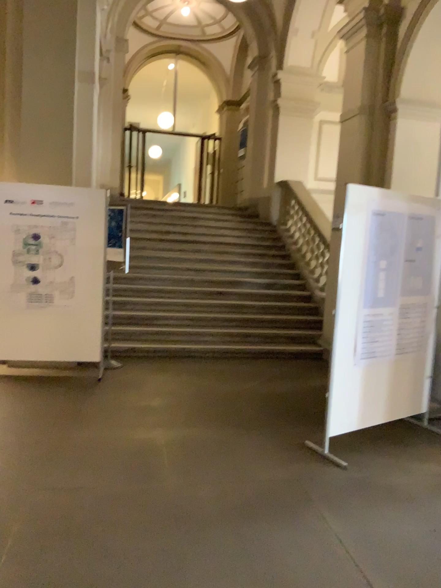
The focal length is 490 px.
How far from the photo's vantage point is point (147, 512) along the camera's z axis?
267 centimetres

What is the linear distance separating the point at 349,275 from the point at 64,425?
2.42 metres

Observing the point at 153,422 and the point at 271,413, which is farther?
the point at 271,413

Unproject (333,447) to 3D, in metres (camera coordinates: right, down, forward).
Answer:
(0.82, 1.15, 3.64)

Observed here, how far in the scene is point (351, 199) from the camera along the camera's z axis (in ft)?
11.7

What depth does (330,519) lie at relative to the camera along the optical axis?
8.87 ft

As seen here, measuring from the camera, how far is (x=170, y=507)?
2.73 metres

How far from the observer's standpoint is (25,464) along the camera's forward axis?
314cm

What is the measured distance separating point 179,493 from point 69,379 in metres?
2.48

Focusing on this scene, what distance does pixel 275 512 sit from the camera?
8.96 feet

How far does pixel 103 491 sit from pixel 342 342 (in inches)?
72.9

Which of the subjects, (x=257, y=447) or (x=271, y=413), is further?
(x=271, y=413)

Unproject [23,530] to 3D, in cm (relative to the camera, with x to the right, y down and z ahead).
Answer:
(-99, 119, 246)

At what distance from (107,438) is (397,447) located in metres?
2.17

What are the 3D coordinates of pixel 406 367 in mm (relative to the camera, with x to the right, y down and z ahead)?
(1504, 611, 4004)

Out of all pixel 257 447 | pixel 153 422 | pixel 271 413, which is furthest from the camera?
pixel 271 413

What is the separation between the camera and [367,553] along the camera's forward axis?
2.44m

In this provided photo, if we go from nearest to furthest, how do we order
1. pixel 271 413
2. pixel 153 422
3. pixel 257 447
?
pixel 257 447, pixel 153 422, pixel 271 413

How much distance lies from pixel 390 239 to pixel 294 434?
167cm

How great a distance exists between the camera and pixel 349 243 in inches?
137

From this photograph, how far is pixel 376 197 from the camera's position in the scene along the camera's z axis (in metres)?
3.56

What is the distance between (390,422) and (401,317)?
3.22 feet
